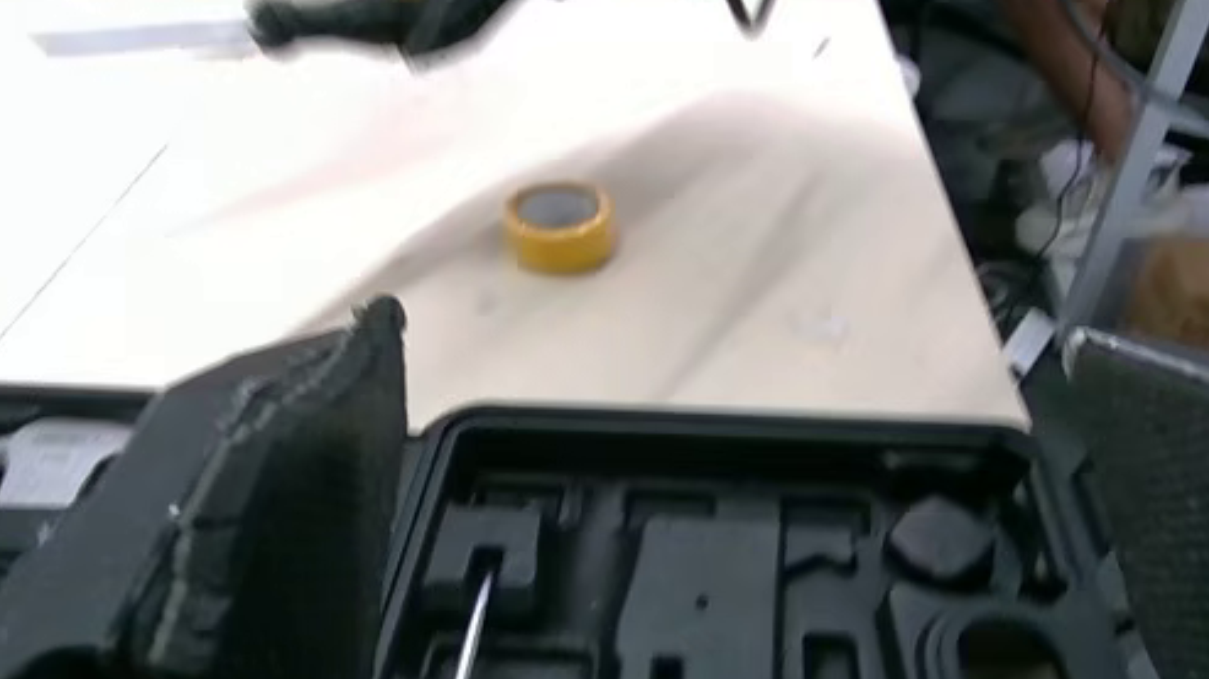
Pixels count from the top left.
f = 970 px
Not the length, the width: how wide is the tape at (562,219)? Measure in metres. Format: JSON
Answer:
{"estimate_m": 0.045}
